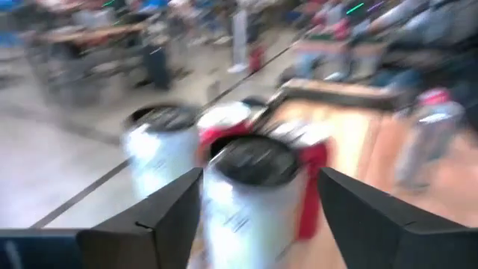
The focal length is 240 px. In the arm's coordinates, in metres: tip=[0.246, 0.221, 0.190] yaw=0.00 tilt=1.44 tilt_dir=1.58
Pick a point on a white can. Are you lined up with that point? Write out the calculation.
White can: pixel (254, 195)
Going straight down, the gripper lands: below the image
Gap right in the image ≈ -0.004 m
Gap up in the image ≈ 0.007 m
Image right, in the arm's axes = (cos(yaw), sin(yaw)) = (cos(0.00), sin(0.00)) = (1.000, 0.000)
Image up, in the arm's axes = (-sin(yaw), cos(yaw)) = (0.000, 1.000)
Move = gap right × image right + gap up × image up = -0.004 × (1.000, 0.000) + 0.007 × (0.000, 1.000) = (-0.004, 0.007) m
New position = tip + move = (0.246, 0.221) + (-0.004, 0.007) = (0.242, 0.228) m
Length of the move = √((-0.004)² + 0.007²) = 0.008 m
Lined up (within 0.02 m)? 0.008 < 0.02, so yes
